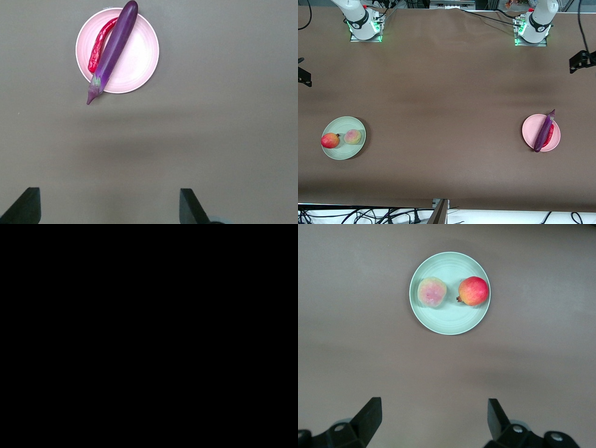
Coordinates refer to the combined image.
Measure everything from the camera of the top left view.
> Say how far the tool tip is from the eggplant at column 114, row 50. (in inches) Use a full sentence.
From the fingertips, the distance to the eggplant at column 114, row 50 comes to 16.0 in.
